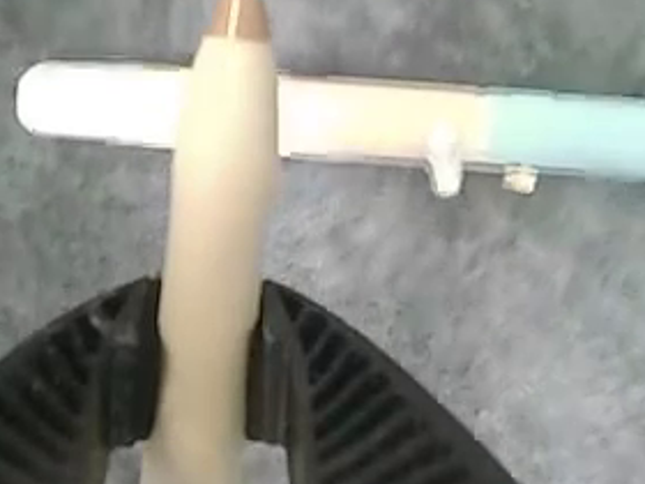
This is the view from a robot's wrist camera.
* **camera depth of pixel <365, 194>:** 17.4 centimetres.
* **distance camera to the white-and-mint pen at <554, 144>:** 15.9 centimetres.
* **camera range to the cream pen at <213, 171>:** 12.1 centimetres.
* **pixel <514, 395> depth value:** 19.0 centimetres.
